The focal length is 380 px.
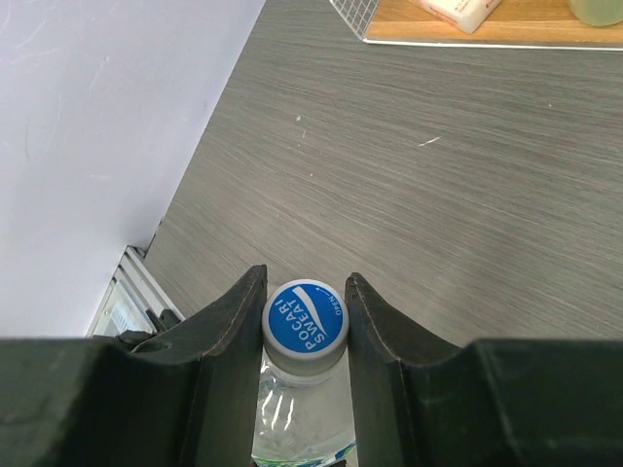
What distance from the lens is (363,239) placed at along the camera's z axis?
0.430 metres

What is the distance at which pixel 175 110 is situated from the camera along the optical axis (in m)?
0.701

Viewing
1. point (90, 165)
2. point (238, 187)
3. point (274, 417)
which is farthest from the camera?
point (90, 165)

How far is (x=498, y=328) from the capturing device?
326mm

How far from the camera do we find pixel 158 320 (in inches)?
24.75

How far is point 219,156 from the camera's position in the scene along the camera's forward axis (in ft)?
2.097

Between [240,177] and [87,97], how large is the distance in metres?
0.285

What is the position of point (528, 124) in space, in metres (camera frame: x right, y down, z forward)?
(0.199, -0.101, 0.349)

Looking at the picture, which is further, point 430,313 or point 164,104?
point 164,104

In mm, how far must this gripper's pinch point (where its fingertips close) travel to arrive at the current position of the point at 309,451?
76

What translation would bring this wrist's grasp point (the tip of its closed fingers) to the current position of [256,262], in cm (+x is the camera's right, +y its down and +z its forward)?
(-7.5, 2.2, 37.8)

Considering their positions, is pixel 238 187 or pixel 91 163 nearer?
pixel 238 187

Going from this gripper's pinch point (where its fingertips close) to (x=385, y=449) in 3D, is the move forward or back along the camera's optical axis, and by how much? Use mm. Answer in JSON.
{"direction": "back", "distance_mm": 74}

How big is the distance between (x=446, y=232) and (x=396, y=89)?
18.7 cm

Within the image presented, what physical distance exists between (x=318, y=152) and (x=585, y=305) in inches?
13.17

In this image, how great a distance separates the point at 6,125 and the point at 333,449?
66.0 centimetres

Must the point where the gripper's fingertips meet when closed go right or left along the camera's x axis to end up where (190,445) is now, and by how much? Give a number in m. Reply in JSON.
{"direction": "left", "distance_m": 0.018}

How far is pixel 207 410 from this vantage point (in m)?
0.066

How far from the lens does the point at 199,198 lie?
0.647 meters

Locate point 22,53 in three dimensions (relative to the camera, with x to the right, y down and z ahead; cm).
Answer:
(-41.3, -25.7, 53.8)

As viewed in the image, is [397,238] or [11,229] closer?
[397,238]

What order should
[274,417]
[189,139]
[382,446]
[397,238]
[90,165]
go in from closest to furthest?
1. [382,446]
2. [274,417]
3. [397,238]
4. [90,165]
5. [189,139]

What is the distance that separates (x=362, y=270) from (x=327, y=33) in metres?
0.352

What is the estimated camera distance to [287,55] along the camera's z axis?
58.8 cm

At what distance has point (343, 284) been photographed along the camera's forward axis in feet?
1.421

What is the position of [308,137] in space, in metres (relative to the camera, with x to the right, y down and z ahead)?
(-0.007, -0.130, 0.521)

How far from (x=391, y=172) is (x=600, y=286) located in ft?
0.721
